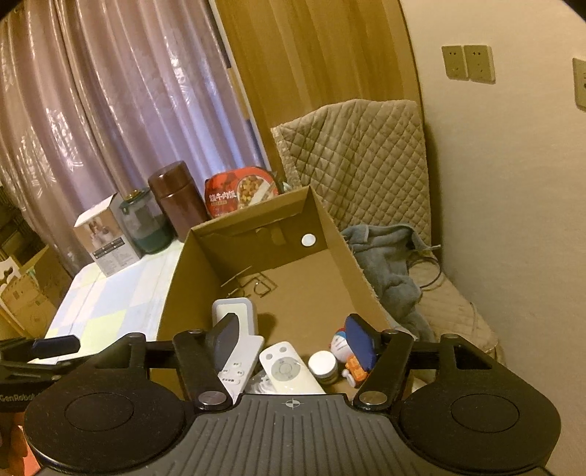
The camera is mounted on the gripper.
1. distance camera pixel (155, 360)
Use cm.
Close to 8.2 cm.
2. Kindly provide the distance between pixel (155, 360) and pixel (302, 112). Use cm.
70.2 cm or so.
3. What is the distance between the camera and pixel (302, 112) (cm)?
About 64.9 cm from the camera.
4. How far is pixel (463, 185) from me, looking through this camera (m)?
Close to 0.651 m.
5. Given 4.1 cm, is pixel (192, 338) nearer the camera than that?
no
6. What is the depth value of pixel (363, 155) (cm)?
It's roughly 67.7 cm from the lens.
